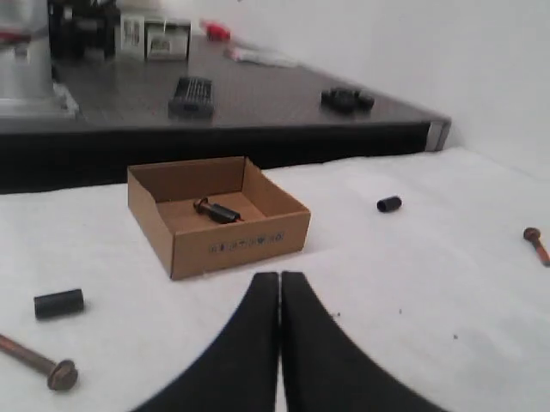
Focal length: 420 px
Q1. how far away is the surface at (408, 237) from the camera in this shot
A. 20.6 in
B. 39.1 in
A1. A

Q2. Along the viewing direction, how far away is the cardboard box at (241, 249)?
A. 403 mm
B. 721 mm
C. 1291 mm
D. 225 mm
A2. A

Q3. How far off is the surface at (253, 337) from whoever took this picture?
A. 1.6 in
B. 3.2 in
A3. B

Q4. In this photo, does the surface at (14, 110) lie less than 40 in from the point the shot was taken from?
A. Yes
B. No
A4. A

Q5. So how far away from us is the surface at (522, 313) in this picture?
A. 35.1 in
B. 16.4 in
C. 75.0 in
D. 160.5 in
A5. B

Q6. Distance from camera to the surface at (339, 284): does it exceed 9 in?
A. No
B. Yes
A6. B

